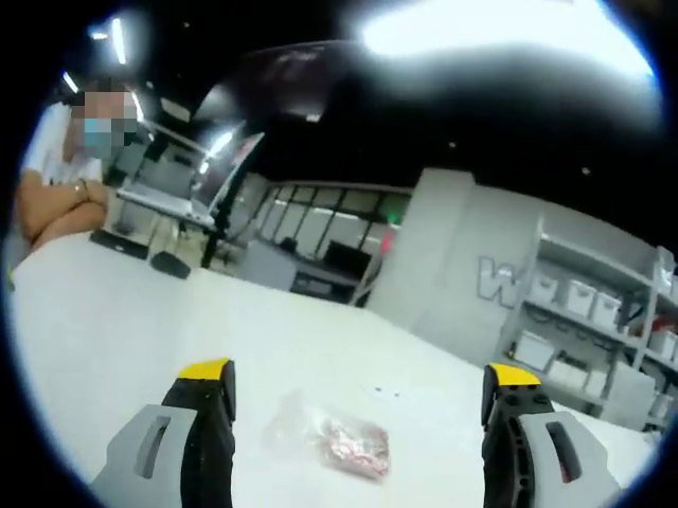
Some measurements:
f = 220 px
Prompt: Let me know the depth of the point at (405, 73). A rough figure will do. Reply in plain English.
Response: The camera is separated from the point at (405, 73) by 163 cm.

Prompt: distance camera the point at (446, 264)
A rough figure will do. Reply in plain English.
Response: Measured from the camera, the point at (446, 264) is 250 cm away.

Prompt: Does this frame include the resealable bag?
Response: yes

